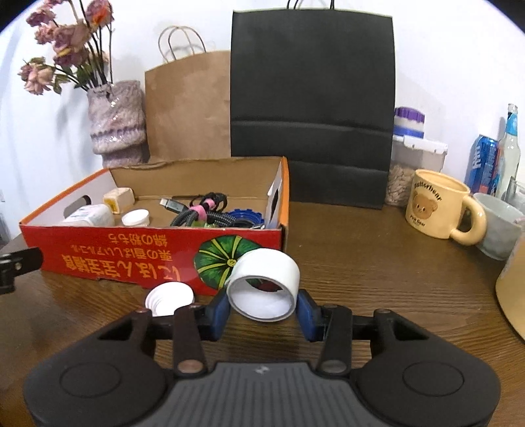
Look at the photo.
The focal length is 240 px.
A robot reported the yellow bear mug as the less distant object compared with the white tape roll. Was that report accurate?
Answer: no
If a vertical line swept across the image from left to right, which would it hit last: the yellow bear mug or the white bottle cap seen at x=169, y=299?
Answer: the yellow bear mug
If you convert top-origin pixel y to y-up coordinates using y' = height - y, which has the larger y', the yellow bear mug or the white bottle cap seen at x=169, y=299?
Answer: the yellow bear mug
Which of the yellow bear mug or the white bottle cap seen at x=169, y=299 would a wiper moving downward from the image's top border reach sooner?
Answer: the yellow bear mug
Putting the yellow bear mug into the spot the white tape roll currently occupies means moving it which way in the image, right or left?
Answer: left
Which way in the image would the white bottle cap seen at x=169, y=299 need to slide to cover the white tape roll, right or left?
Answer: right
